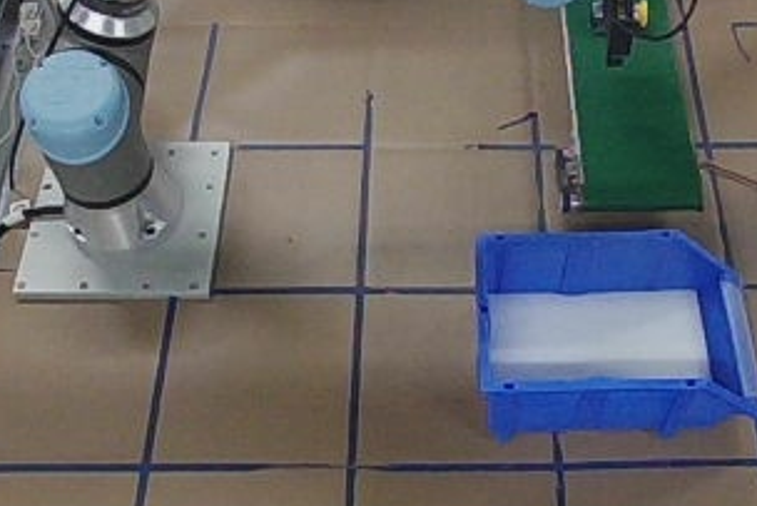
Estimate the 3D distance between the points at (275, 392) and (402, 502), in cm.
21.0
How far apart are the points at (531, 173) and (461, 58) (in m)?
0.241
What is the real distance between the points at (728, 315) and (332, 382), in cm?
48.1
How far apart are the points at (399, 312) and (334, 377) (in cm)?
11.9
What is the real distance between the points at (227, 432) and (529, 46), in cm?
74.1
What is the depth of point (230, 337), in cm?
115.0
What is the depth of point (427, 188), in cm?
126.1
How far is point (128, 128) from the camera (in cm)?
106.3
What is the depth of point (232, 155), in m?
1.291
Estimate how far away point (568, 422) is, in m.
1.059
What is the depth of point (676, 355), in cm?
109.5
